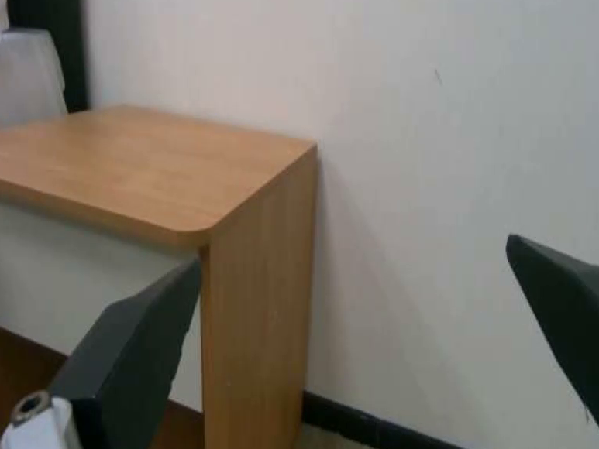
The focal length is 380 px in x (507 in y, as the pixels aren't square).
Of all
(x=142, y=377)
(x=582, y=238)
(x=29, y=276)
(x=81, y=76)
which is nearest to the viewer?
(x=142, y=377)

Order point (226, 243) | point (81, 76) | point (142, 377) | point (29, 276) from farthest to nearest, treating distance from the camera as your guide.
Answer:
point (81, 76)
point (29, 276)
point (226, 243)
point (142, 377)

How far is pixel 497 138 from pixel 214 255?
0.424m

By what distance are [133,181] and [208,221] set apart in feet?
0.395

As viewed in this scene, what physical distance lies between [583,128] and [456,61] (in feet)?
0.610

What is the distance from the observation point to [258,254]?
455 millimetres

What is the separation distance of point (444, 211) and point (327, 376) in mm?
339

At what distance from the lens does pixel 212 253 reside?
354 millimetres

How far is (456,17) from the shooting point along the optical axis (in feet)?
1.688

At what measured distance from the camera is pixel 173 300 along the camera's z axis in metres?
0.109

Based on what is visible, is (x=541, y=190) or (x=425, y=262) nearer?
(x=541, y=190)

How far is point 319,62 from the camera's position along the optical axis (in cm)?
59.9

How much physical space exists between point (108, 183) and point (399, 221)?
41.9cm

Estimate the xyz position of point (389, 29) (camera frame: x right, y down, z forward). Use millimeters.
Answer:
(133, -218, 550)

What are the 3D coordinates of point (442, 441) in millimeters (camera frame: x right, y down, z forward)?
(269, 306, 692)

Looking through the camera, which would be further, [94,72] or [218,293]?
[94,72]

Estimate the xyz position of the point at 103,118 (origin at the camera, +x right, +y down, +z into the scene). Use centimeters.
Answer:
(-32.0, -13.0, 64.0)

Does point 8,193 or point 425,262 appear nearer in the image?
point 8,193

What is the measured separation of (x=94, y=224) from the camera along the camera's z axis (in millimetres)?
382

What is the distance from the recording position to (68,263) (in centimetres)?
41.3

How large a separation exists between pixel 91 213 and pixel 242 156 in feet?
0.699

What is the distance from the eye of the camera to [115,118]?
2.123 feet

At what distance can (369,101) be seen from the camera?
586 mm
